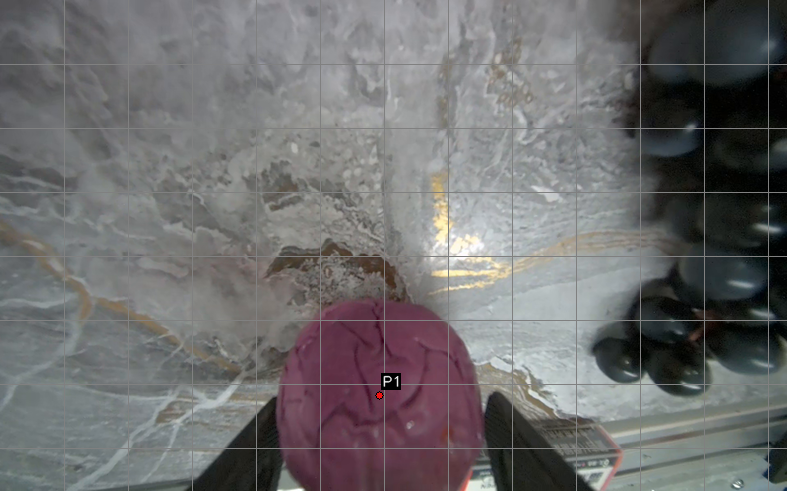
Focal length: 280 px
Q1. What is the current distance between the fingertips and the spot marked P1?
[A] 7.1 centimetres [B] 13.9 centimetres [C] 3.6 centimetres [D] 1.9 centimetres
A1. C

